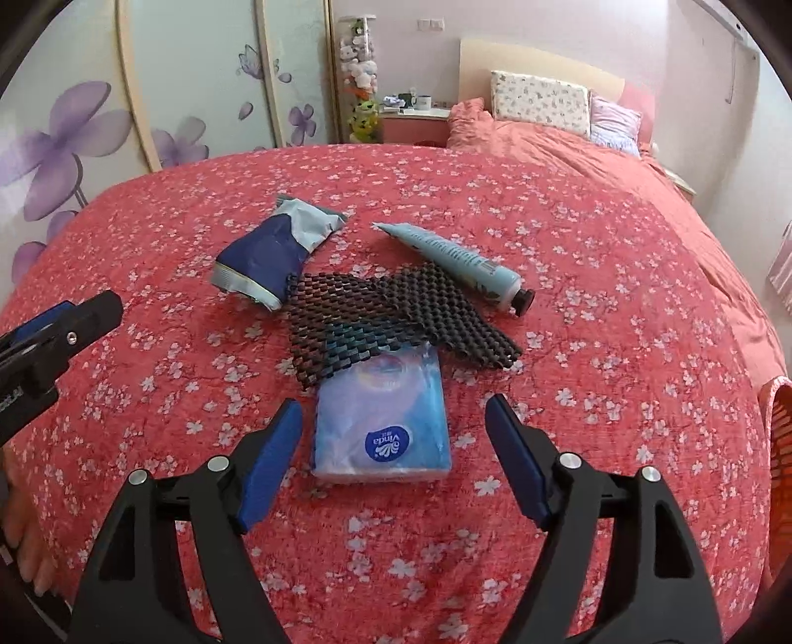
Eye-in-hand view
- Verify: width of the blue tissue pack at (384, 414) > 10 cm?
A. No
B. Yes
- A
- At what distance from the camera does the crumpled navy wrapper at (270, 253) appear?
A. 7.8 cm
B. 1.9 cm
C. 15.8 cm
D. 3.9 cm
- C
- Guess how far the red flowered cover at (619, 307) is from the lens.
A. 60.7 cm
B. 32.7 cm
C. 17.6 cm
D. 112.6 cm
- C
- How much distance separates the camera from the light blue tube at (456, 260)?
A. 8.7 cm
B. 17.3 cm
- B
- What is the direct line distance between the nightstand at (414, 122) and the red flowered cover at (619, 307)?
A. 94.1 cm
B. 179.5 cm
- B
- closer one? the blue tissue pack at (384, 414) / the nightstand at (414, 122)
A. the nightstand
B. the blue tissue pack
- B
